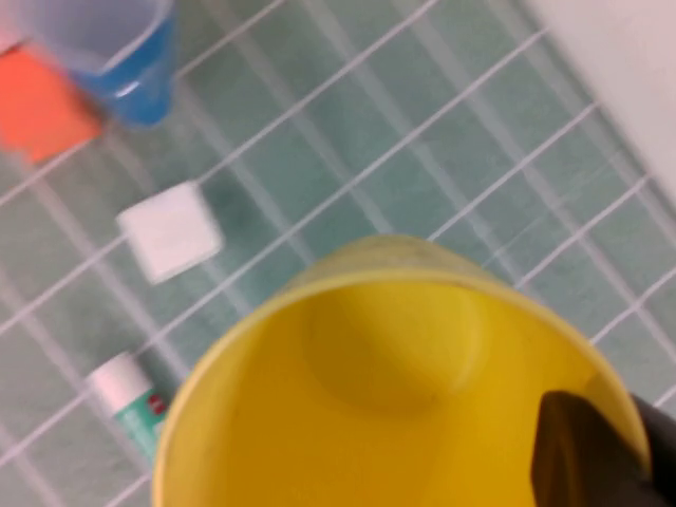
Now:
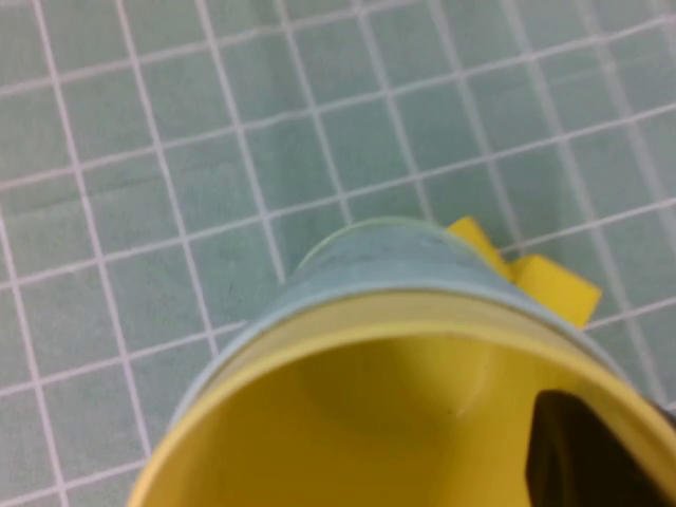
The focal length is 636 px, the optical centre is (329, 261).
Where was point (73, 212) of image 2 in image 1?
out of view
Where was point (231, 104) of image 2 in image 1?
out of view
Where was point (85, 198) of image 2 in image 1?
out of view
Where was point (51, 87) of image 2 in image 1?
out of view
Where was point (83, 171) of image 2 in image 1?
out of view
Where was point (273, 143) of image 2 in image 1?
out of view
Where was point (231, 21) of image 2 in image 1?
out of view
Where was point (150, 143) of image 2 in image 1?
out of view
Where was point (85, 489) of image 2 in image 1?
out of view
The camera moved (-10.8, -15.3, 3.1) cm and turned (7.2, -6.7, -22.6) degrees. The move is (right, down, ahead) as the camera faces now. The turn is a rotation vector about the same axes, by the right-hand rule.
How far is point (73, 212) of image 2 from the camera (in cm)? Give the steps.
Same point in image 1: out of view, so can't triangulate
Estimated depth ≈ 31.1 cm
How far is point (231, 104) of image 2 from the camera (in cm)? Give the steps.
Same point in image 1: out of view, so can't triangulate
Estimated depth ≈ 32.8 cm
